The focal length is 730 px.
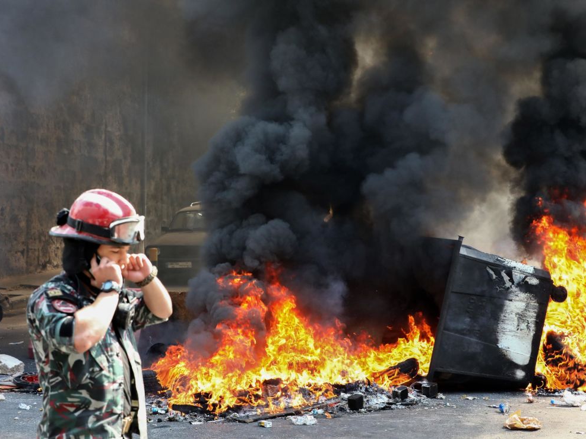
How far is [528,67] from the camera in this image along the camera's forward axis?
10175 millimetres

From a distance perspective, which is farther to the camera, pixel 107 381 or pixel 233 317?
pixel 233 317

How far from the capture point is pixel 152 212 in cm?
2254

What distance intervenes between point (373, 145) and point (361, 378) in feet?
11.7

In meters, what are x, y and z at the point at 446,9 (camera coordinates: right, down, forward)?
(2.27, -3.11, 10.79)

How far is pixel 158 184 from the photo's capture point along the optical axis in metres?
22.8

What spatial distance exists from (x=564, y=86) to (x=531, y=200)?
5.03ft

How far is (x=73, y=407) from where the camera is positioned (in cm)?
256

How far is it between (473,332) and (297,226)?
9.10ft

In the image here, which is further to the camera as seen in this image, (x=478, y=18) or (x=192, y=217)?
(x=192, y=217)

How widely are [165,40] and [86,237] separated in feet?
34.4

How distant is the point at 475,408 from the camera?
23.1 ft

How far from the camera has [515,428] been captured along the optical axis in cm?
618

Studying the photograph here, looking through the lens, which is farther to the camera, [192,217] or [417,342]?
[192,217]

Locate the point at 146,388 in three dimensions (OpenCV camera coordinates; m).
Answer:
(-1.46, 1.69, 7.27)

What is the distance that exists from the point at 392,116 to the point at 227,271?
10.3ft

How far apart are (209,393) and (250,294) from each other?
5.25 ft

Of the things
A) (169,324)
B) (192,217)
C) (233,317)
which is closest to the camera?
(233,317)

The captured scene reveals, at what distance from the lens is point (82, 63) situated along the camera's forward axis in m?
14.3

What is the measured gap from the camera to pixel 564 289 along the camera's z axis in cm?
778

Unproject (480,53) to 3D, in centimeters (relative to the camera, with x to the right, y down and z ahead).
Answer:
(282, -250, 1096)

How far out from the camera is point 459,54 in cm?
1078

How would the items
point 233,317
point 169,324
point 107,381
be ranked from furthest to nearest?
point 169,324
point 233,317
point 107,381
